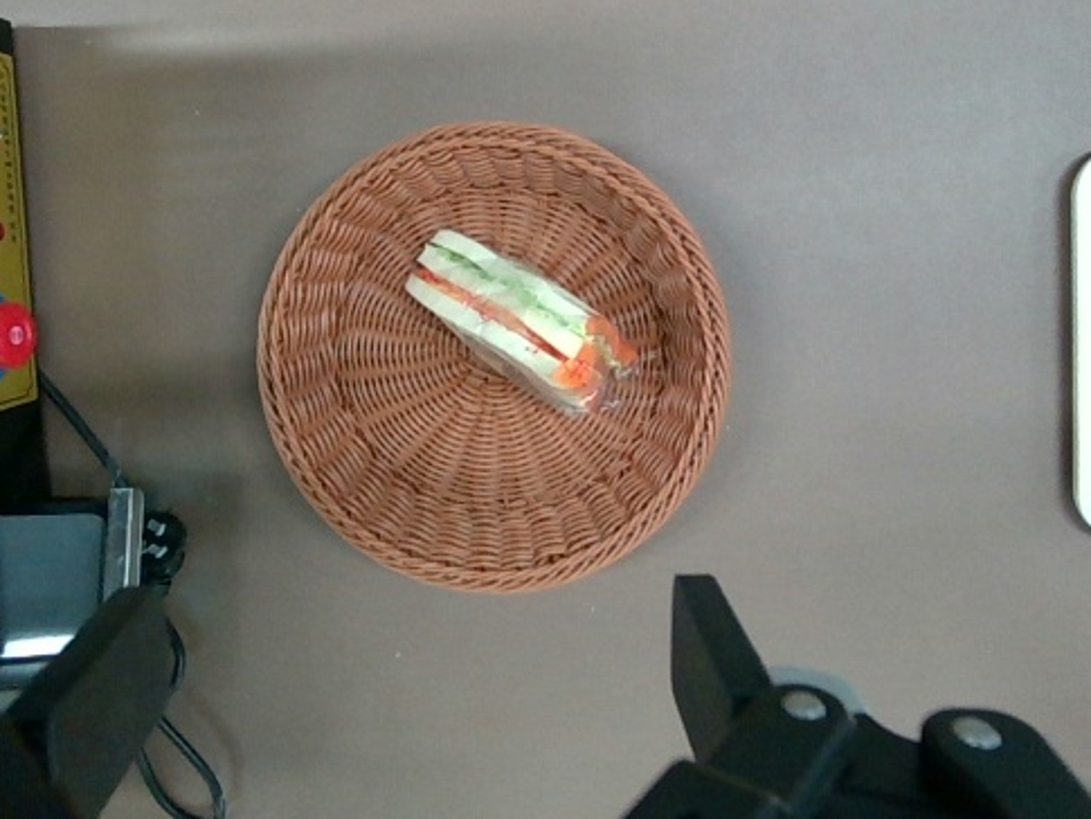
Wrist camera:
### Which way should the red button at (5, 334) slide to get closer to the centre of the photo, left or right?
right

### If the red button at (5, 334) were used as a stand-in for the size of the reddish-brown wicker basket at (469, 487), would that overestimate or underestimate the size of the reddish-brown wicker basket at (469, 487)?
underestimate

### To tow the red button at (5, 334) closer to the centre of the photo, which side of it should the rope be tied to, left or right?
right

